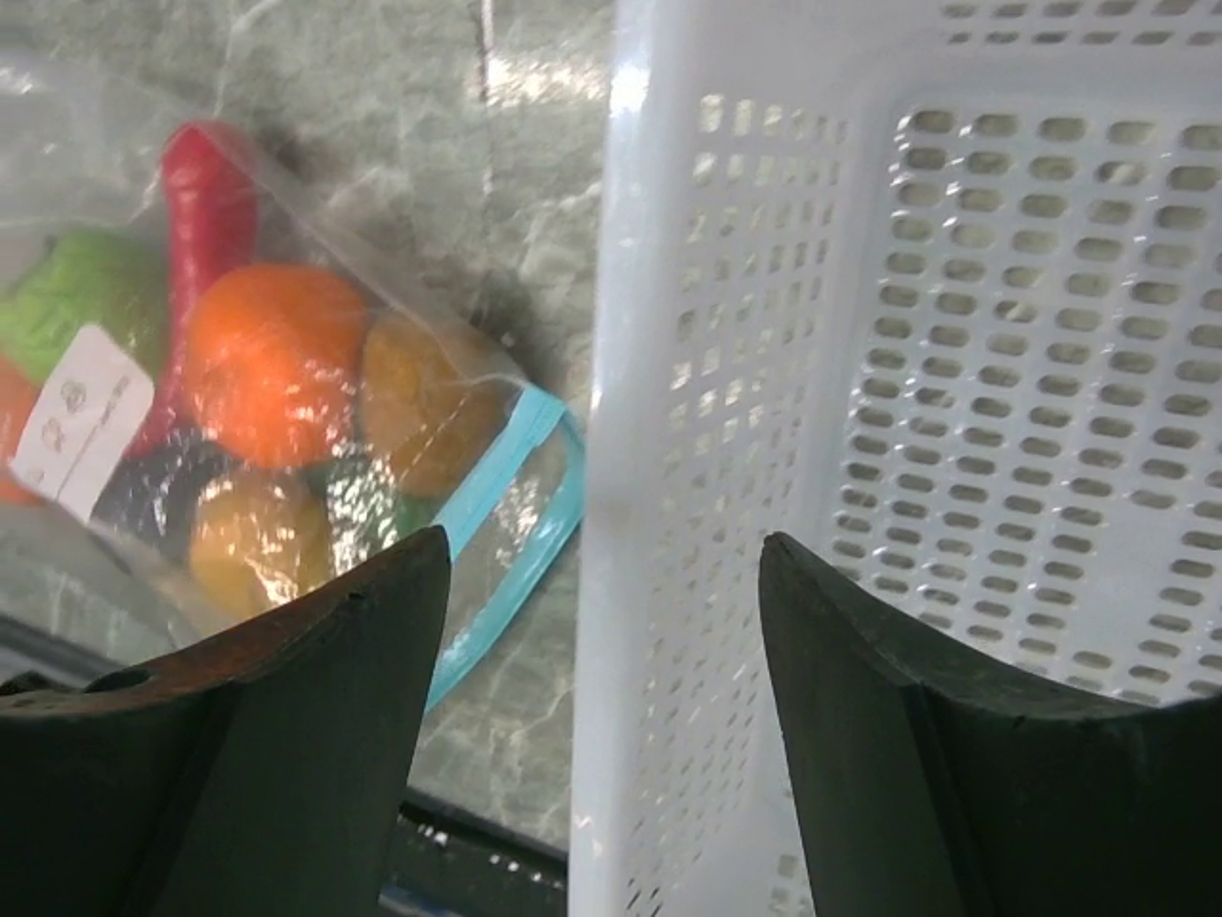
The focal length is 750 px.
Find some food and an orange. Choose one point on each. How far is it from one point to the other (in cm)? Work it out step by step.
Food: pixel (260, 539), depth ≈ 27.6 cm
Orange: pixel (273, 333), depth ≈ 24.8 cm
Gap across the image ≈ 7.4 cm
Depth gap = 27.6 − 24.8 = 2.8 cm
Straight-line distance = √(gap across the image² + depth gap²) = √(7.4² + 2.8²) = 7.9 cm
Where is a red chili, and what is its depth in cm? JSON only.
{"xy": [210, 153], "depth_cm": 26.4}
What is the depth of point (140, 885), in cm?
6.2
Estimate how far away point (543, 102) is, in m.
0.245
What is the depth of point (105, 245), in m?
0.286
